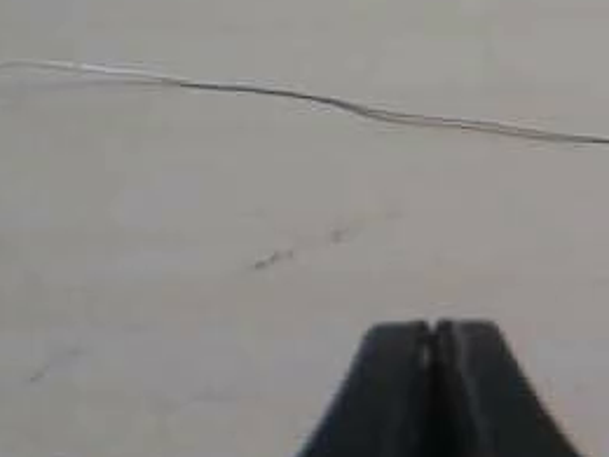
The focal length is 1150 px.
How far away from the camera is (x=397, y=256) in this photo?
1.262ft

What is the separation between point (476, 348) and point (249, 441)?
230mm

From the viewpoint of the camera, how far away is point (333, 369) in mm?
350

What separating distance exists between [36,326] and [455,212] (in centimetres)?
14.2

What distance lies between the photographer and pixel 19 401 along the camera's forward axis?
0.347 m

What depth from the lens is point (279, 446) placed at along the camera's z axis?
1.085 ft

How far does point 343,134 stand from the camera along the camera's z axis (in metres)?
0.435

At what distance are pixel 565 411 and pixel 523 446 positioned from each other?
0.836 ft

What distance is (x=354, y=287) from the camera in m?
0.375

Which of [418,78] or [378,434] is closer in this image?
[378,434]

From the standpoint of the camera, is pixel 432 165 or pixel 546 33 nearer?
pixel 432 165

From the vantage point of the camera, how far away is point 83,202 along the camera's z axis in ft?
1.346

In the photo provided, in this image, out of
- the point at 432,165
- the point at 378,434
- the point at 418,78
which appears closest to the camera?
the point at 378,434

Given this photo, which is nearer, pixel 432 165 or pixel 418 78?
pixel 432 165

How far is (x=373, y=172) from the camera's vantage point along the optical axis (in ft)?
1.372

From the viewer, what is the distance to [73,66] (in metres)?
0.473

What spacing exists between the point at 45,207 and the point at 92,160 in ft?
0.093

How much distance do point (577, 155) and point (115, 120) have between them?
0.175 m

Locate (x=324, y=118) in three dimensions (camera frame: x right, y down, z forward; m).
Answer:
(0.007, -0.042, 0.443)

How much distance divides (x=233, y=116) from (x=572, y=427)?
0.184 meters

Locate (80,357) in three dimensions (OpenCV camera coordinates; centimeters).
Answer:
(-6.5, 3.7, 35.8)

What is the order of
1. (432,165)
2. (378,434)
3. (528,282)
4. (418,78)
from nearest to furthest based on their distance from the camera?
(378,434) < (528,282) < (432,165) < (418,78)

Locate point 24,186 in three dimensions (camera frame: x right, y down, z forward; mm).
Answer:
(-97, -16, 417)
